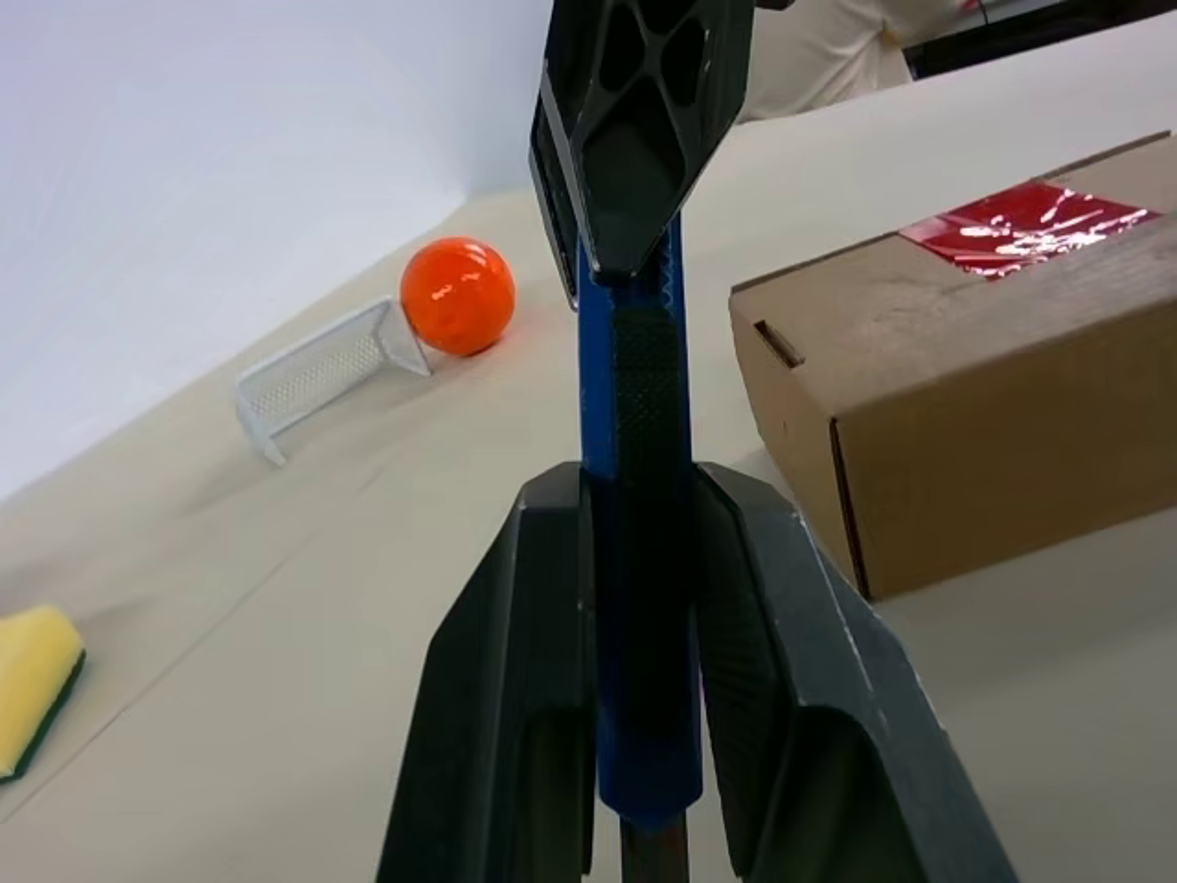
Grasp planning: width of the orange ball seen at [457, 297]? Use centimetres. Roughly 6.8 centimetres
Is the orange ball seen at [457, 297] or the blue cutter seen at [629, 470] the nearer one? The blue cutter
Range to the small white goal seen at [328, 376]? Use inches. Roughly 17.1 inches
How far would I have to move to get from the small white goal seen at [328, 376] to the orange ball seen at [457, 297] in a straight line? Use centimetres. Roughly 9.2 centimetres
